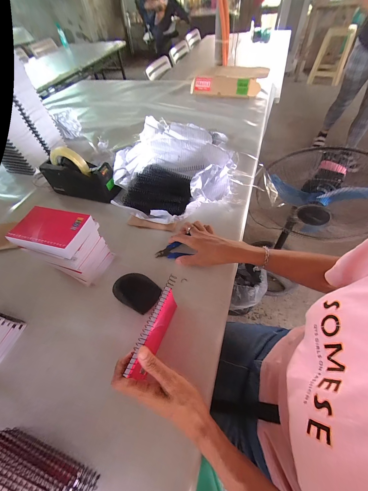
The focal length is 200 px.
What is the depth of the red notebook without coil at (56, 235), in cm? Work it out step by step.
Edges: (6, 237), (94, 223)
Real size ≈ 16.7 cm
Size in the image = sqrt((94 - 6)^2 + (237 - 223)^2) = 89 px
Depth = focal length * real size / size in the image = 200 * 16.7 / 89 = 37.5 cm
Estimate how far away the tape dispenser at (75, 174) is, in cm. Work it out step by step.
Edges: (41, 164), (117, 195)
Real size ≈ 23.3 cm
Size in the image = sqrt((117 - 41)^2 + (195 - 164)^2) = 82 px
Depth = focal length * real size / size in the image = 200 * 23.3 / 82 = 56.8 cm
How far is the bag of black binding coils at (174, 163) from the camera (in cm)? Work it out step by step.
Edges: (113, 166), (236, 166)
Real size ≈ 33.0 cm
Size in the image = 236 - 113 = 123 px
Depth = focal length * real size / size in the image = 200 * 33.0 / 123 = 53.7 cm
